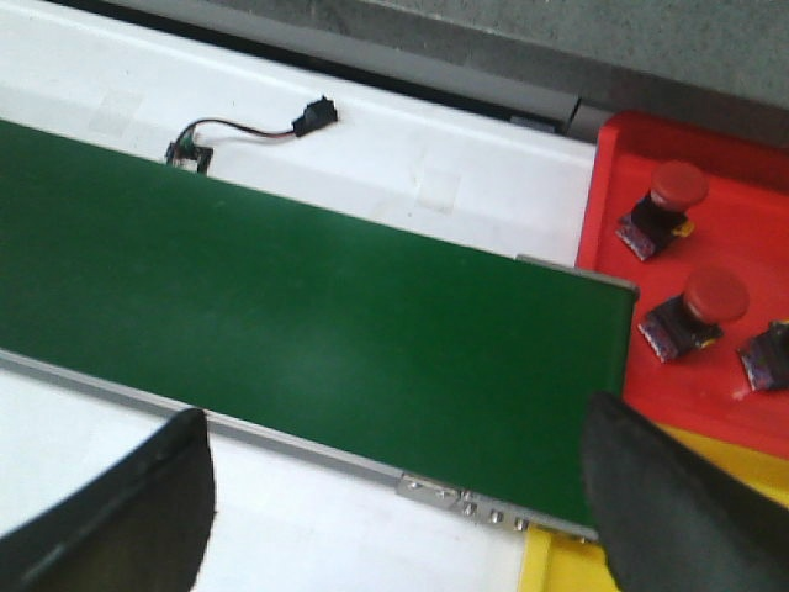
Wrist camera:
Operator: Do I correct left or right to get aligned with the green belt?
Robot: left
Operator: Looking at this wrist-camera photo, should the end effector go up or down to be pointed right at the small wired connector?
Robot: up
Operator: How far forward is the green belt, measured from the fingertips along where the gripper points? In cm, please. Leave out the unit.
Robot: 23.8
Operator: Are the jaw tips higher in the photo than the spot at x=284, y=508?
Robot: yes
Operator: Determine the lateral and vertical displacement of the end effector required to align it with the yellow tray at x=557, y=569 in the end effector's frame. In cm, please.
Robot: 9.8 right; 22.0 down
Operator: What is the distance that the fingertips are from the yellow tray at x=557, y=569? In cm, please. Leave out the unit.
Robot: 30.3
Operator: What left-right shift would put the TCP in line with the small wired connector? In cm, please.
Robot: 6.9 left
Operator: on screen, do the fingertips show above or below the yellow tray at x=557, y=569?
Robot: above
